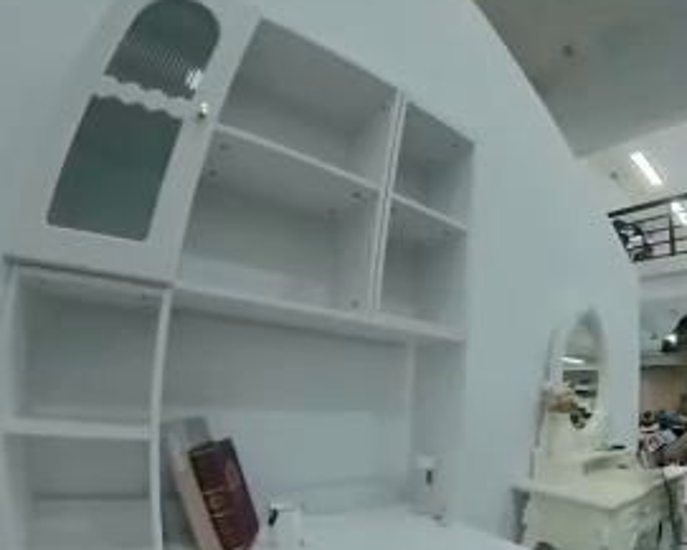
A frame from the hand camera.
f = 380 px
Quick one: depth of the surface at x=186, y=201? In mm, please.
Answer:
729 millimetres.
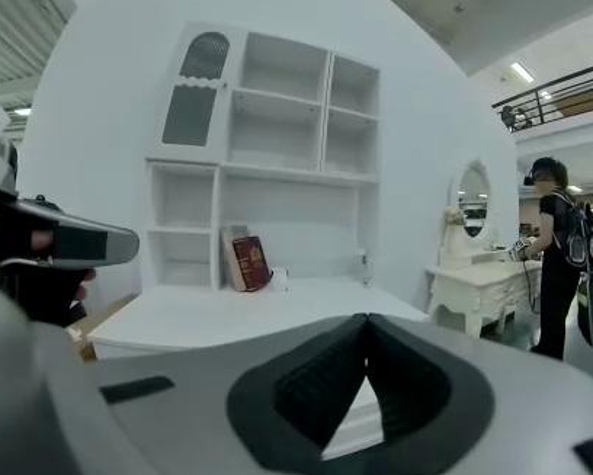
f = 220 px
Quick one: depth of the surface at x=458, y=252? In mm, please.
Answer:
1181 millimetres.
